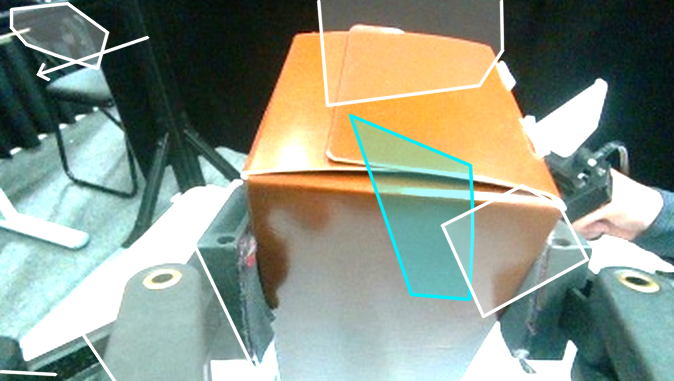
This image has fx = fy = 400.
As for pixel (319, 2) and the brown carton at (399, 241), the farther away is pixel (319, 2).
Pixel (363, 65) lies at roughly 9.8 cm from the camera.
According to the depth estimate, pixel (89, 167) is 189.0 cm from the camera.
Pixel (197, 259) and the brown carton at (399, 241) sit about 3.8 cm from each other.
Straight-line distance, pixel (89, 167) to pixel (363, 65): 214.4 cm.
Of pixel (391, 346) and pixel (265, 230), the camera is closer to pixel (265, 230).
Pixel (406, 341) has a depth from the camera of 9.4 cm.
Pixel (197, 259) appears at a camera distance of 7.6 cm.
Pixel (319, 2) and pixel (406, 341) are 130.1 cm apart.
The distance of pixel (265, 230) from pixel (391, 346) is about 4.5 cm.
